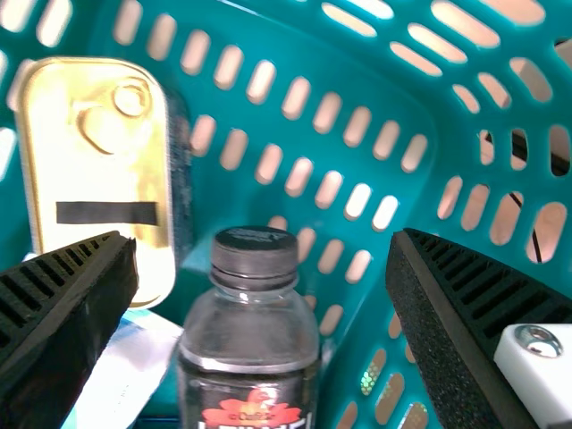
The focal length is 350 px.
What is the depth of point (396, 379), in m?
0.163
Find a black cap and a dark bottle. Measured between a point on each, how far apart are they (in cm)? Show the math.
Black cap: pixel (255, 258), depth ≈ 14.3 cm
Dark bottle: pixel (248, 362), depth ≈ 14.0 cm
Difference in the image plane ≈ 4.2 cm
Depth difference = 14.3 − 14.0 = 0.3 cm
Straight-line distance = √(difference in the image plane² + depth difference²) = √(4.2² + 0.3²) = 4.2 cm
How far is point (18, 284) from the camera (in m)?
0.083
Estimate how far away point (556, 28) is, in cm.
10.0
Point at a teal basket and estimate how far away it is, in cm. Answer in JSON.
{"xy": [354, 121], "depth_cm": 18.7}
